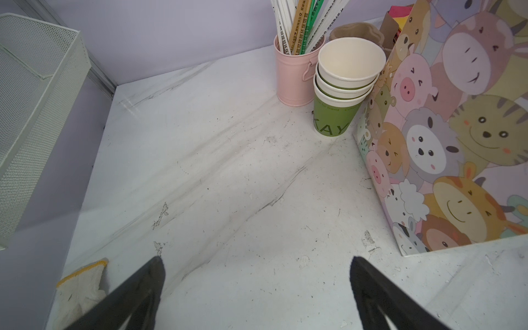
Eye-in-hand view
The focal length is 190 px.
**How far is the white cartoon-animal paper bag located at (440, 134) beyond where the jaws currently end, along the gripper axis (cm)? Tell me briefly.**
The white cartoon-animal paper bag: 9.9 centimetres.

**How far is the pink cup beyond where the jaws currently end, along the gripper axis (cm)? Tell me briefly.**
The pink cup: 31.4 centimetres.

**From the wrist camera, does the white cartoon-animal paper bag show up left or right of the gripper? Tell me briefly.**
I'm going with right.

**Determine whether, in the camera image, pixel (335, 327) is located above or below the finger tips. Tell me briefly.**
Pixel (335, 327) appears below the finger tips in the camera image.

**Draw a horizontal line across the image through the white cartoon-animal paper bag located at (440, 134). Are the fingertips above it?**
No.

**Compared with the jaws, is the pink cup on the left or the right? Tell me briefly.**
right

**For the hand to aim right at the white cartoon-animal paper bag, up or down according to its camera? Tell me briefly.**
Up, in the image.

